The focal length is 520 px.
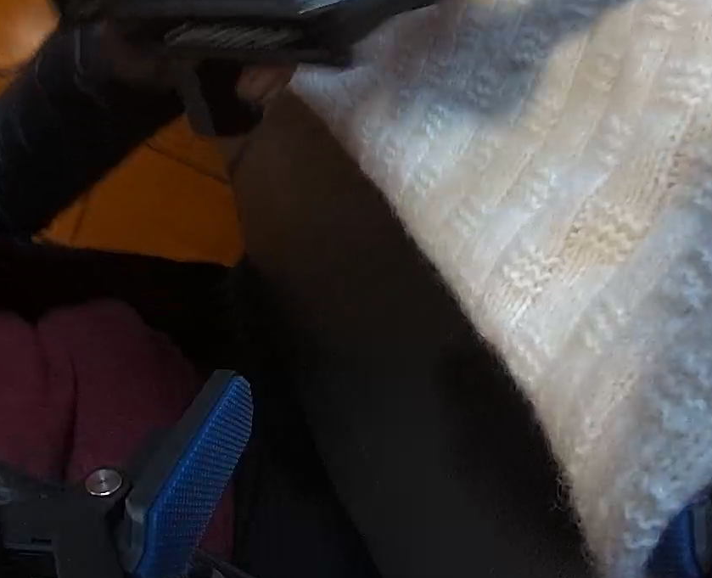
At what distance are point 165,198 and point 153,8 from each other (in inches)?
41.17

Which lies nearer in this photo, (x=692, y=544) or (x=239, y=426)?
(x=692, y=544)

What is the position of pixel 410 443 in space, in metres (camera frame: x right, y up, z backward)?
(0.020, -0.059, -0.192)

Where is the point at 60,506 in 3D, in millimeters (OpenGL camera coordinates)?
(-50, -37, -72)

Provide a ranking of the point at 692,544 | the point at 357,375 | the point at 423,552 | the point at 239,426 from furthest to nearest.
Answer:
the point at 357,375 > the point at 423,552 > the point at 239,426 > the point at 692,544

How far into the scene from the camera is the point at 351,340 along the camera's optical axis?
25.3 cm

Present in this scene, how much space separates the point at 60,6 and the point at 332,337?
0.652ft

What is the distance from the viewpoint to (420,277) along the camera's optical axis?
222 mm

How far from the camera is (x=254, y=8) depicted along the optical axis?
0.325 ft

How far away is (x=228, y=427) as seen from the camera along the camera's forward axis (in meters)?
0.106

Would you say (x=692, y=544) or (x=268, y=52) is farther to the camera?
(x=268, y=52)

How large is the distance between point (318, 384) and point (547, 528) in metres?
0.156

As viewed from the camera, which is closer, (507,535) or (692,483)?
(692,483)

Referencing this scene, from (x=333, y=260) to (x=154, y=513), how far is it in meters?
0.229

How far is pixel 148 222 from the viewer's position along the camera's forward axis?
1082mm

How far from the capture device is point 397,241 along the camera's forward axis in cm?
24.8

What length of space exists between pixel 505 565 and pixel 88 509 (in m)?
0.119

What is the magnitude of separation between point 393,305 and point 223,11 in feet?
0.509

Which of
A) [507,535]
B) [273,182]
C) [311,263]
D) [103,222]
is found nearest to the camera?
[507,535]

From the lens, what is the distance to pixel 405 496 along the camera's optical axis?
0.186m

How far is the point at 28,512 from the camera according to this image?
71 millimetres

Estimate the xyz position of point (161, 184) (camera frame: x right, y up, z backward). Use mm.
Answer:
(-425, 215, -1065)

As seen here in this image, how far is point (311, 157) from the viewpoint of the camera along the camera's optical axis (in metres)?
0.389
